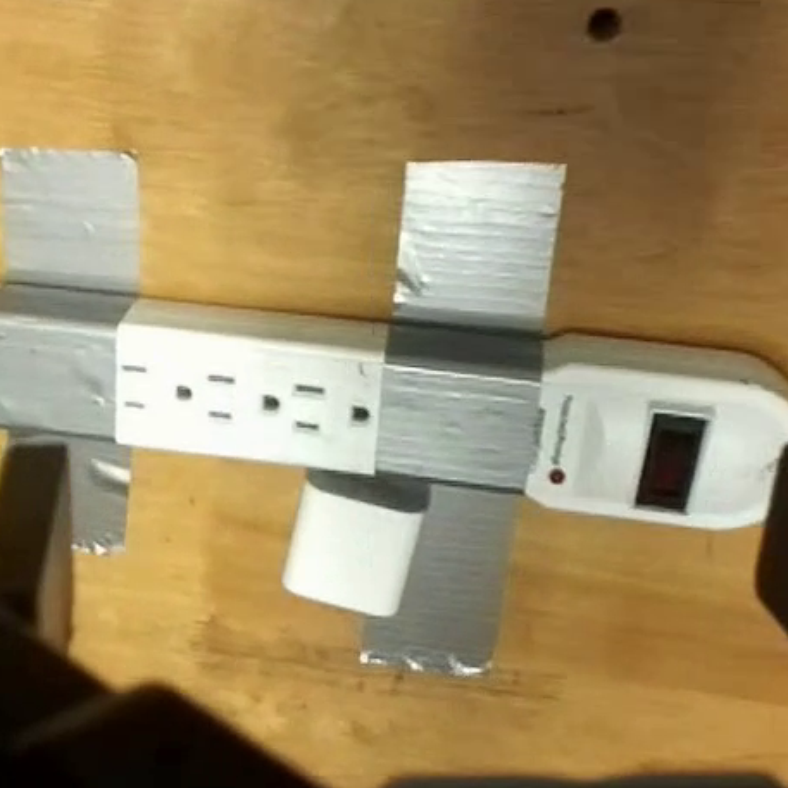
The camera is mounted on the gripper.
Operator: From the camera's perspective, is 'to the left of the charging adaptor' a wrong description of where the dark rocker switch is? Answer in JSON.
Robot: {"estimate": "yes"}
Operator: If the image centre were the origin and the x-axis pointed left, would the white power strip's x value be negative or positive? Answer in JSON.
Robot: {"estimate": "positive"}
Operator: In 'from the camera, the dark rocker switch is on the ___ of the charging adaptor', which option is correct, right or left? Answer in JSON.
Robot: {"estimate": "right"}
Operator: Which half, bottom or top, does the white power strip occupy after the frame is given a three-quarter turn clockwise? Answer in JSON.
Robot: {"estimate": "bottom"}
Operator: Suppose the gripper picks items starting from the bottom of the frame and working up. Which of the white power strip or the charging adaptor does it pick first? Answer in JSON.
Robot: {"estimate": "the charging adaptor"}
